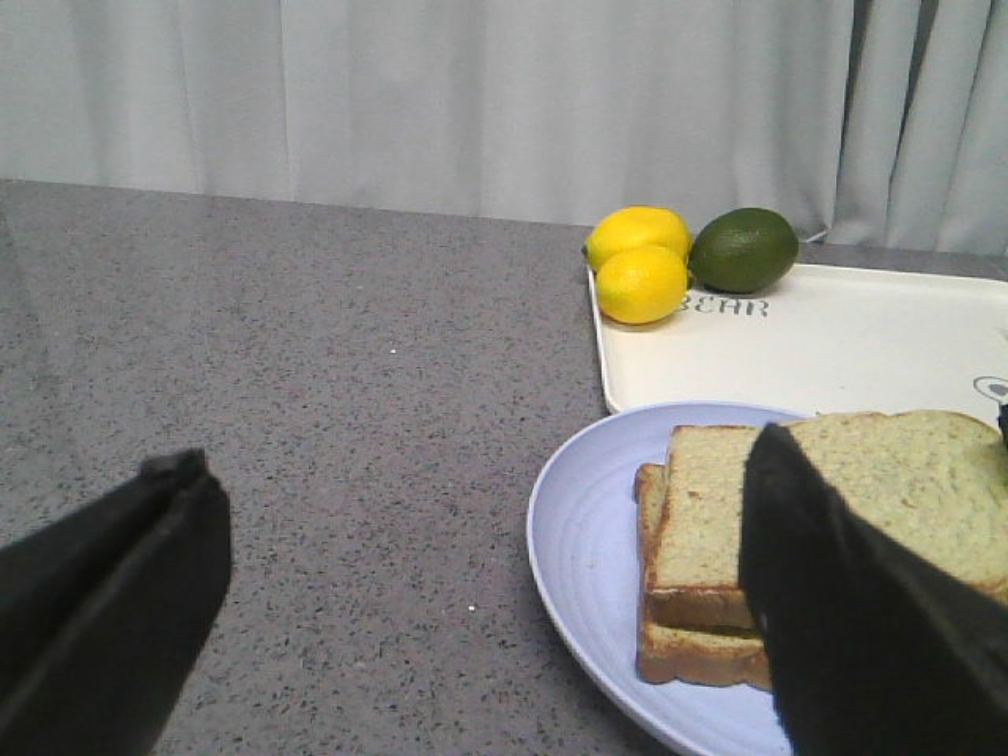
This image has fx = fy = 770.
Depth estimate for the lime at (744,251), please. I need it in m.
0.599
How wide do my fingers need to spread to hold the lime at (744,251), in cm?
8.2
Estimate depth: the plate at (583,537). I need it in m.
0.363
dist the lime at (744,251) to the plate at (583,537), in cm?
32.3
